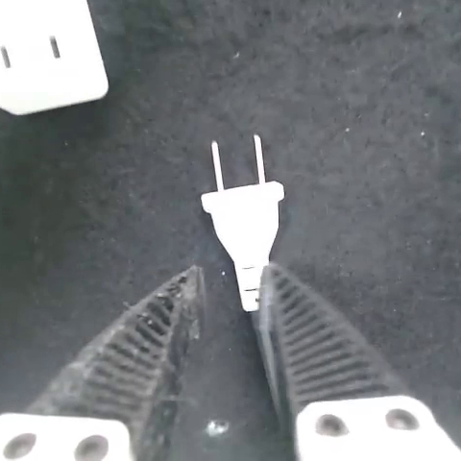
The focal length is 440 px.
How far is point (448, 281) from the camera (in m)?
0.15
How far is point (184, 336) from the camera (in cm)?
10.9
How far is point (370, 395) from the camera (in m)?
0.08
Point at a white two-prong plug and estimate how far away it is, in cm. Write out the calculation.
Location: (243, 216)
Edge pixels: (211, 215), (278, 228)
Size in the image = √((278 − 211)² + (228 − 215)²) = 68 px
Actual size ≈ 2.1 cm
Depth = focal length × actual size ÷ size in the image = 440 × 2.1 ÷ 68 = 13.6 cm
